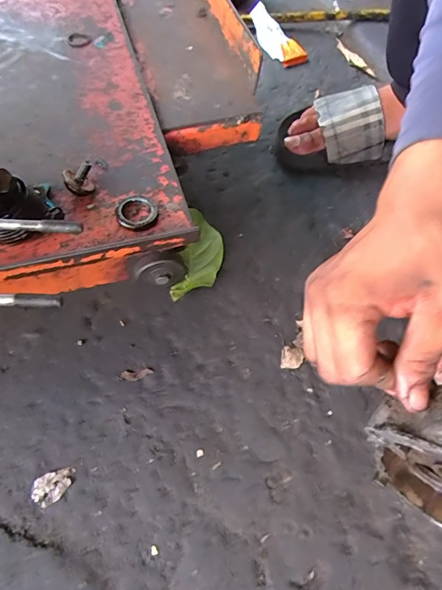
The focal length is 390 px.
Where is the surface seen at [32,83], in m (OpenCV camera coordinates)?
(-0.155, -0.173, 0.317)

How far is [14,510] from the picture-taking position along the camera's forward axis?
31.4cm

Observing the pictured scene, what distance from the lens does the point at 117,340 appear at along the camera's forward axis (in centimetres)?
39.2

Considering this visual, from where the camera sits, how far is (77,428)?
0.35 meters

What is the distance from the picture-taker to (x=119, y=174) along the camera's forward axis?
0.902ft

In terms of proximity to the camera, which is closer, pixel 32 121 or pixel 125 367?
pixel 32 121

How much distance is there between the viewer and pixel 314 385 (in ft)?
1.25

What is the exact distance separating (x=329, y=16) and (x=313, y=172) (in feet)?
1.26

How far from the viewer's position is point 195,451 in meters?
0.34

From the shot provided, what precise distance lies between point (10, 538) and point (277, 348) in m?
0.28

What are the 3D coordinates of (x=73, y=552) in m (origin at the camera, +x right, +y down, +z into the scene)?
(-0.116, 0.201, 0.303)

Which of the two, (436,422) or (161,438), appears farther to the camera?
(161,438)

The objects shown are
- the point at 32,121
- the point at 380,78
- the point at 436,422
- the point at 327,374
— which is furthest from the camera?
the point at 380,78

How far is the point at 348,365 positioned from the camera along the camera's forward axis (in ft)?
0.70

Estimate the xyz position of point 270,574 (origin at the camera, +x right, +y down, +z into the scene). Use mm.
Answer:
(39, 218, 302)

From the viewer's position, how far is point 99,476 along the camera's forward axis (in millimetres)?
331

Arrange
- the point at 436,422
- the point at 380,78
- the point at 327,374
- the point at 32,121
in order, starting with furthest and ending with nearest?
the point at 380,78, the point at 32,121, the point at 327,374, the point at 436,422

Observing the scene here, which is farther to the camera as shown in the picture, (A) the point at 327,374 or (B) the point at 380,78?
(B) the point at 380,78

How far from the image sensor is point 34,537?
307mm

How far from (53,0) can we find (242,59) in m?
0.20

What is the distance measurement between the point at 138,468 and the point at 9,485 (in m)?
0.11

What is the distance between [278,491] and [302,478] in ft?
0.08

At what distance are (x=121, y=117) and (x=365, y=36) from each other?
59.4 centimetres
